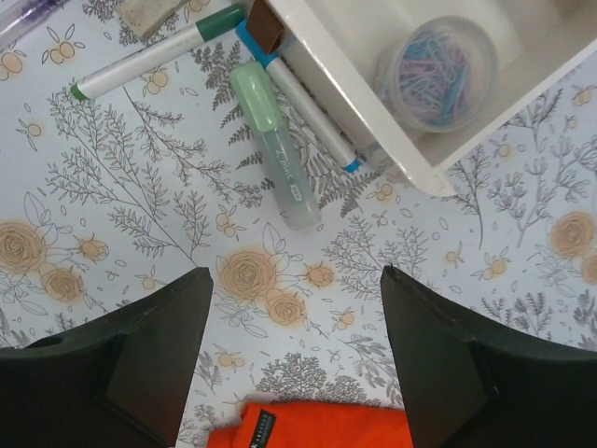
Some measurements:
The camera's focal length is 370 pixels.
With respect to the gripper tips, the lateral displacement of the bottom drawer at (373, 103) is 1.5 inches to the right.
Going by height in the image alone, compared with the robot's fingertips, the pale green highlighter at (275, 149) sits higher.
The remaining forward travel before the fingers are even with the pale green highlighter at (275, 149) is 4.7 inches.
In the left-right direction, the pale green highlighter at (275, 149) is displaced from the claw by 0.6 inches to the left.
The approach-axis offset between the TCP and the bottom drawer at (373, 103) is 3.5 inches.
